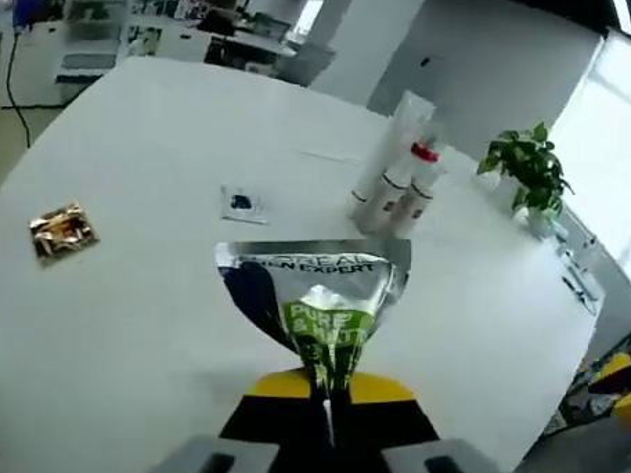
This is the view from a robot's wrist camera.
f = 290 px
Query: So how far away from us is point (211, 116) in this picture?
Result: 0.49m or so.
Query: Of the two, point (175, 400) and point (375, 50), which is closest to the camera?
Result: Point (175, 400) is nearer the lens.
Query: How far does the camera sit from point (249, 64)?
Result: Maybe 2.23m.
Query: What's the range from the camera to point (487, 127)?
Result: 2.30m or so.
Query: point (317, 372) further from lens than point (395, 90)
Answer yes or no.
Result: no
